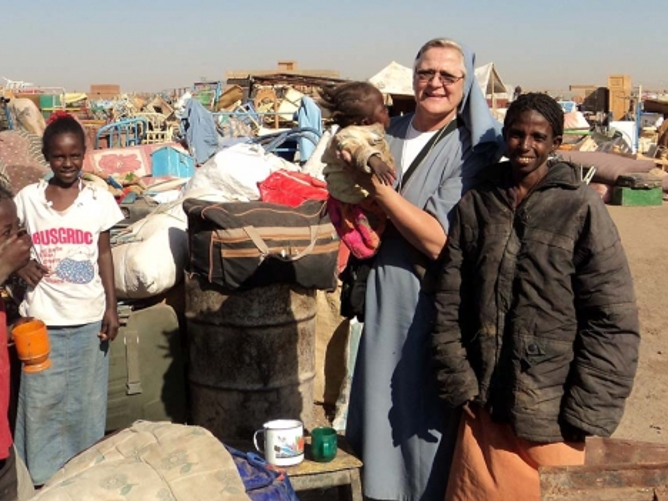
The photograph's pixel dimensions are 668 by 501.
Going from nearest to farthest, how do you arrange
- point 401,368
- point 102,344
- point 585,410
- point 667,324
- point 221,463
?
point 221,463 → point 585,410 → point 401,368 → point 102,344 → point 667,324

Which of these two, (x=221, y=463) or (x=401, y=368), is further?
(x=401, y=368)

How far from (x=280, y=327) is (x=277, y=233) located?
0.50 m

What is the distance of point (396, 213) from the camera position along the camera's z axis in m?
2.70

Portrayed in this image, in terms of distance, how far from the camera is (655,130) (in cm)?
2392

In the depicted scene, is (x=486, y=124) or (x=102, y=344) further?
(x=102, y=344)

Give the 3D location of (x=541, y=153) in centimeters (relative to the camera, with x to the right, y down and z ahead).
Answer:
(61, -29, 251)

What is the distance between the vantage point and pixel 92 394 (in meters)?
3.72

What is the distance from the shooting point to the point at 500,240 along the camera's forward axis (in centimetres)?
255

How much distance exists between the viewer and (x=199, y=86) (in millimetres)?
26573

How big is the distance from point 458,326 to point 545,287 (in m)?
0.33

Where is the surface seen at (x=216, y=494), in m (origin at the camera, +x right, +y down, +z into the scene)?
(-0.28, 0.58, 2.00)

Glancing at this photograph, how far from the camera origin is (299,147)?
35.6ft

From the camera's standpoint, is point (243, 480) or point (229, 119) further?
point (229, 119)

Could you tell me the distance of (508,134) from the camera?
8.35 ft

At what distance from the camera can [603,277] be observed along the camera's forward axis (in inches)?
95.6

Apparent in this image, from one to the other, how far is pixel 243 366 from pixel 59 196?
1.31 m

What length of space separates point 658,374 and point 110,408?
3.90 m

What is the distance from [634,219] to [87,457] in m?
12.6

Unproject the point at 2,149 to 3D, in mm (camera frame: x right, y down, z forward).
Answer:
(-2720, -830, 6733)

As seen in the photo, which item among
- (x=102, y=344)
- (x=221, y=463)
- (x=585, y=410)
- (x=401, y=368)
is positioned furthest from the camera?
(x=102, y=344)

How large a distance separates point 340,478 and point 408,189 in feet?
3.52

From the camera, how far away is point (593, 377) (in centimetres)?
246
